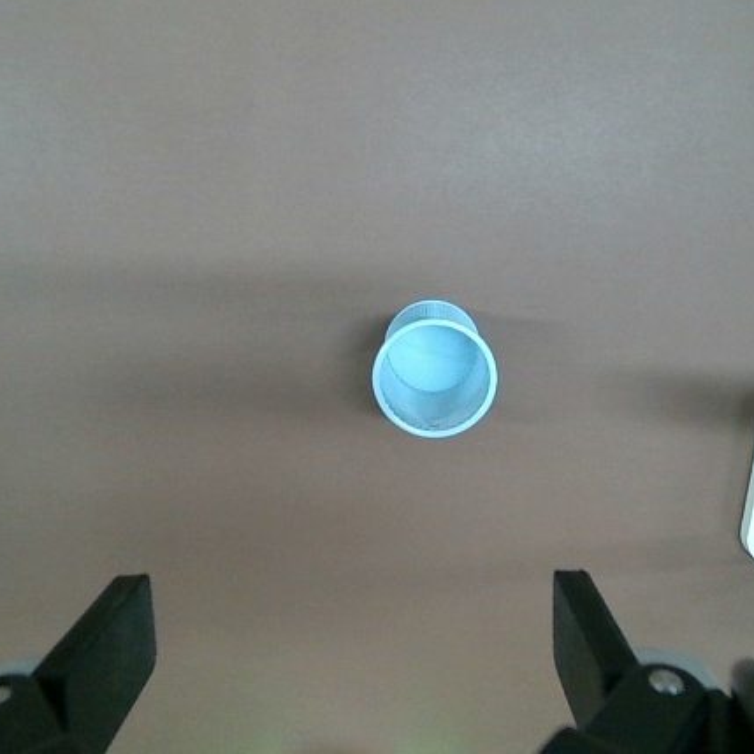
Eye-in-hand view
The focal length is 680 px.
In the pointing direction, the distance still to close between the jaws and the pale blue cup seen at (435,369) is 42 centimeters.
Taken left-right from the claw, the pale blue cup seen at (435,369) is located 5 centimeters right.
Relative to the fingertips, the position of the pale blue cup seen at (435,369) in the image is higher.
